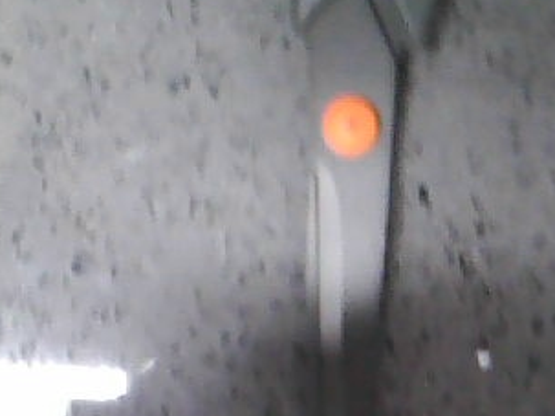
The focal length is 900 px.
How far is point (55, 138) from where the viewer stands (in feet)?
0.549

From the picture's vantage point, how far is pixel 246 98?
16.7cm

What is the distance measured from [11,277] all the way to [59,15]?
48 millimetres

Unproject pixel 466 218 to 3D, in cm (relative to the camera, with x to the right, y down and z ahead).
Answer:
(3.5, 0.2, 16.5)

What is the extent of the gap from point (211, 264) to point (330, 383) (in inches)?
1.22

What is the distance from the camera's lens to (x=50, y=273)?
16.7cm

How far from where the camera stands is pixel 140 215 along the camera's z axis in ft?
0.546

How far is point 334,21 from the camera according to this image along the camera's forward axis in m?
0.163

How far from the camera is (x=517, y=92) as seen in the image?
0.542 ft

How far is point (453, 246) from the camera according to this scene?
165 mm

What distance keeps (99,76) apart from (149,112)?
0.011 metres

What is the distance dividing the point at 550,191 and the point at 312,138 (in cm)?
4.5

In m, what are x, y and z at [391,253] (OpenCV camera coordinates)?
(0.021, 0.008, 0.165)

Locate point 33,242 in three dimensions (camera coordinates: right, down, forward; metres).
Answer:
(-0.044, 0.006, 0.167)

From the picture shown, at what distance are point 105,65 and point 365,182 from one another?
0.051m

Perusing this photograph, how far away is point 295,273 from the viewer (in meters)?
0.165

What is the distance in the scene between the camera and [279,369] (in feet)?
0.541

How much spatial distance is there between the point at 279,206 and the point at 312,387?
3.4cm
